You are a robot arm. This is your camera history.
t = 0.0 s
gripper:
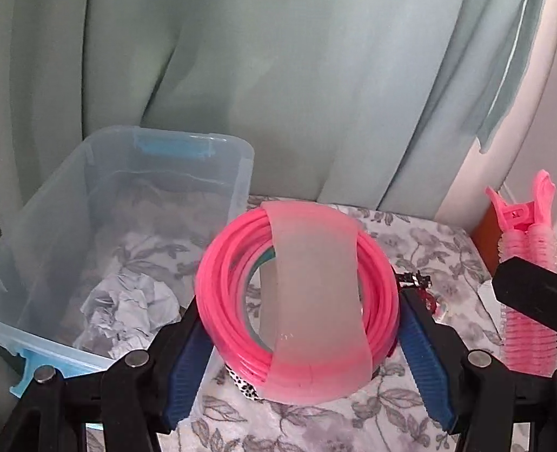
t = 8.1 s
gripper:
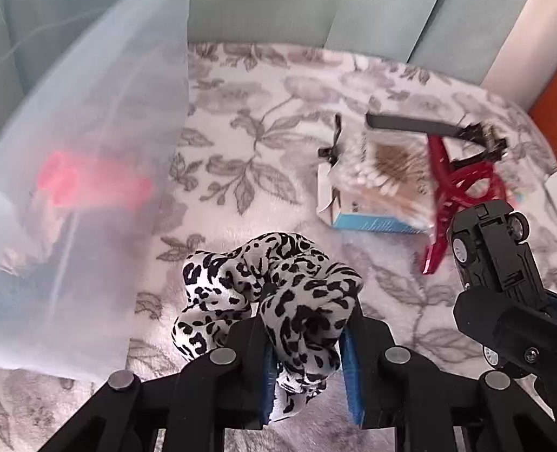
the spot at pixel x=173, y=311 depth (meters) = 0.209
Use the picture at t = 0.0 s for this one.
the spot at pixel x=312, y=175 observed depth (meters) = 0.532
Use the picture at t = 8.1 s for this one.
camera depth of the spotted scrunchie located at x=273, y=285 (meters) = 0.113
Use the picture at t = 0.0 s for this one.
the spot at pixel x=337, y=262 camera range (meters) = 0.106
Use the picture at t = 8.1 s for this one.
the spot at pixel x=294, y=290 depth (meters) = 0.104
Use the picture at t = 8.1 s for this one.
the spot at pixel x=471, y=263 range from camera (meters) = 0.116
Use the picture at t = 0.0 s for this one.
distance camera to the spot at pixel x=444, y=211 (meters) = 0.602
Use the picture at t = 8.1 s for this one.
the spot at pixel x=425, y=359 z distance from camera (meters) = 0.075
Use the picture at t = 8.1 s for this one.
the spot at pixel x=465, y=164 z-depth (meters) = 0.217
